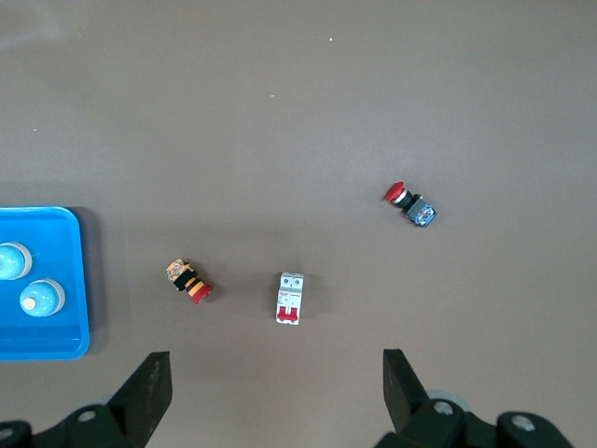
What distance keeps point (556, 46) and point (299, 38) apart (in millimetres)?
402

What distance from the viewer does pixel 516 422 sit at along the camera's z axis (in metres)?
0.095

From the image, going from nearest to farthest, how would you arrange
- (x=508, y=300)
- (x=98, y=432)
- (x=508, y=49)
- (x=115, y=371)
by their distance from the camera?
(x=98, y=432)
(x=508, y=49)
(x=508, y=300)
(x=115, y=371)

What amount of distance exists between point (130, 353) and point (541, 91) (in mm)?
820

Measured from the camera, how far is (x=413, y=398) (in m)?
0.114

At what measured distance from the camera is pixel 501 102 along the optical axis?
1.878ft

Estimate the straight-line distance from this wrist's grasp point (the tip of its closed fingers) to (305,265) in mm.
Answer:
449

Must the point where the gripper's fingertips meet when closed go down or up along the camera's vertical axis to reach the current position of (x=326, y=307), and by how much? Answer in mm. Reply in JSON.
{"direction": "down", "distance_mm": 81}

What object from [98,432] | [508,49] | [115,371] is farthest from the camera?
[115,371]

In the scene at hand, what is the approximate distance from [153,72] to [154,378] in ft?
1.899

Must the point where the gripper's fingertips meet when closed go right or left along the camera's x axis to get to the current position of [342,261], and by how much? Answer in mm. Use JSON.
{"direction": "right", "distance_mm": 82}

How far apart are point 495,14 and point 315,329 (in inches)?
23.04

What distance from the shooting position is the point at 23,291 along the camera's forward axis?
0.598m

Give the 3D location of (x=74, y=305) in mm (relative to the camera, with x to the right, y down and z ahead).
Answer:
(-400, 141, 631)

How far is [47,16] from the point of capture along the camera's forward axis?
1.911 feet

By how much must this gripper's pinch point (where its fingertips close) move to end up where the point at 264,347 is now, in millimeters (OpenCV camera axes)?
(-53, 154, 466)

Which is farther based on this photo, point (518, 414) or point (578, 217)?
point (578, 217)

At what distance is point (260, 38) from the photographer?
0.575 meters

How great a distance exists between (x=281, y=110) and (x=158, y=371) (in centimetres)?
51.1

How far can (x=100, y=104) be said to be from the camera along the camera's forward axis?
1.948 ft

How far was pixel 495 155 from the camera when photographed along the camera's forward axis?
22.89 inches

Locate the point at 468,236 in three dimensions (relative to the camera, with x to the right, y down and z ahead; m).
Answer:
(0.279, 0.019, 0.597)

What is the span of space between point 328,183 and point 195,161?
22.4 centimetres

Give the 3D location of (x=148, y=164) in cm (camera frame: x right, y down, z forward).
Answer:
(-25.4, -10.2, 60.2)

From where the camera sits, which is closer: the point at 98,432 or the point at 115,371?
the point at 98,432

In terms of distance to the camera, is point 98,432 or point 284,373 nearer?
point 98,432

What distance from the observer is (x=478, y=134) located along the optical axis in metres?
0.579
